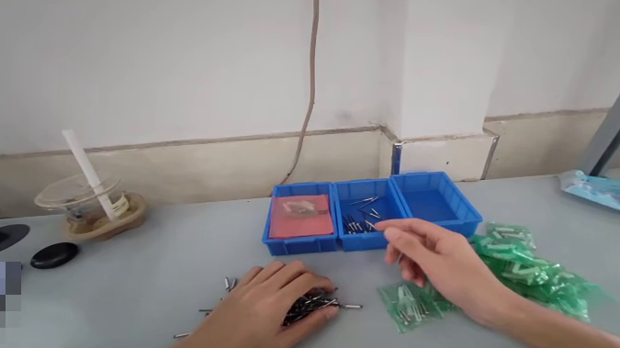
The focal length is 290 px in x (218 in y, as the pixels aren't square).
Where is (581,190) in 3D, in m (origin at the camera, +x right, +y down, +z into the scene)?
(0.445, 0.039, 0.432)

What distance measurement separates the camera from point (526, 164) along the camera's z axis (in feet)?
2.035

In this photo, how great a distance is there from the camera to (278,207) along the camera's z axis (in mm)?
453

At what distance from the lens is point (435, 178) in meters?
0.493

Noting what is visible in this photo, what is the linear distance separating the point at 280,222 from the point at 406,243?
0.182 m

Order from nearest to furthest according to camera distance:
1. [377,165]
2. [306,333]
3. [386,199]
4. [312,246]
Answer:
[306,333] → [312,246] → [386,199] → [377,165]

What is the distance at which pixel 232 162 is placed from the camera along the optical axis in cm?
59.5

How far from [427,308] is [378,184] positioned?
0.796 ft

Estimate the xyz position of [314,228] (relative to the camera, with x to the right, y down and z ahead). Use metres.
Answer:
(0.008, 0.096, 0.399)

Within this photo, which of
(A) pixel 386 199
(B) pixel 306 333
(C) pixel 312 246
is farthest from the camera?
(A) pixel 386 199

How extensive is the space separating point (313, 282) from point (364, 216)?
0.569 feet

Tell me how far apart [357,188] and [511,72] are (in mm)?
384

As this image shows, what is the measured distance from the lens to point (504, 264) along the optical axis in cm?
34.4

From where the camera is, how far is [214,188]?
0.651 meters

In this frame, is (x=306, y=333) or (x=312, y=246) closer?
(x=306, y=333)

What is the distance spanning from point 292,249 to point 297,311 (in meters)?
0.099

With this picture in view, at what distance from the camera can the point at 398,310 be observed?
12.96 inches

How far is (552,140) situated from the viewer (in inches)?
22.44

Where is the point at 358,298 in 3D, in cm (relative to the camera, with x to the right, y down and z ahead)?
(5.9, 19.1, 35.0)

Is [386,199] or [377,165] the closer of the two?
[386,199]

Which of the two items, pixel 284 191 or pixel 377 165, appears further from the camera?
pixel 377 165

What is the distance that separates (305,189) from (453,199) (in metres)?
0.245

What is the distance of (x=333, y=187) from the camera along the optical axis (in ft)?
1.626
